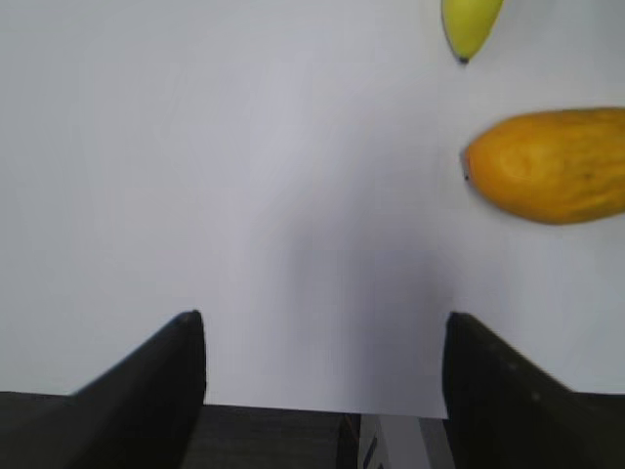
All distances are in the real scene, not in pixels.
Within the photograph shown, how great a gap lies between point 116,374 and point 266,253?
7.68 inches

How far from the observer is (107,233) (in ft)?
0.920

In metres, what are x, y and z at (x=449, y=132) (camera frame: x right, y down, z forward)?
(0.080, -0.050, 0.279)

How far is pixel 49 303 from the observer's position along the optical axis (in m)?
0.283

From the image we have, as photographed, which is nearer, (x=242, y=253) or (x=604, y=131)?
(x=604, y=131)

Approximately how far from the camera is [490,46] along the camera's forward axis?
0.908 feet

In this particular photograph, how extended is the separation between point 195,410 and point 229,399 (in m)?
0.189

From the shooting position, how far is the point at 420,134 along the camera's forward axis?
27.9 centimetres

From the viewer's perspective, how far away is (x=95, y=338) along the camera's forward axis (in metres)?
0.285

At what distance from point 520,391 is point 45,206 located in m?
0.275

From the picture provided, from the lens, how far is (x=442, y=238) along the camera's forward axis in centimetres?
28.4

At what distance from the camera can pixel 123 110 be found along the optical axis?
0.275m

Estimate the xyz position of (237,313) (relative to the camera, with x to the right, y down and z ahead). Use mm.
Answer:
(-44, 56, 285)

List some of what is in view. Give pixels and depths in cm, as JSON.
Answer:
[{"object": "mango", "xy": [552, 164], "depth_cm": 23.4}]

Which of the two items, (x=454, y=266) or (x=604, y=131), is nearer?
(x=604, y=131)

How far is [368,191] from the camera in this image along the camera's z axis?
281mm

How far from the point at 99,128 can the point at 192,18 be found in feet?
0.269

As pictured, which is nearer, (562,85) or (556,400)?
(556,400)
